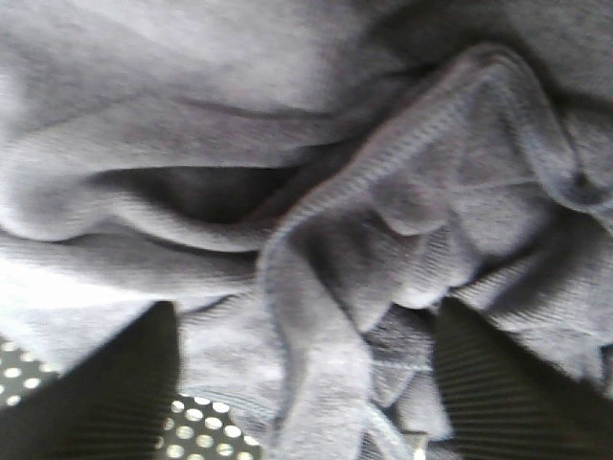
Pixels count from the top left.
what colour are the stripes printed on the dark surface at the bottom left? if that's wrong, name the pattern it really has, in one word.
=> dots
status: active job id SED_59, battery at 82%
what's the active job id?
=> it's SED_59
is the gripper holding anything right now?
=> it doesn't look like it's gripping anything, the jaws are just open over the crumpled grey fabric.
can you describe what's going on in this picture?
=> a crumpled grey fabric with a stitched hem fills most of the view, with bright light washing out its left side. two dark, blurry gripper fingers come in from the bottom corners. a bit of a dark surface with pale dots shows at the lower left.
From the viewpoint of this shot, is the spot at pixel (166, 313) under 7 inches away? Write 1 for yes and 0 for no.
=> 1
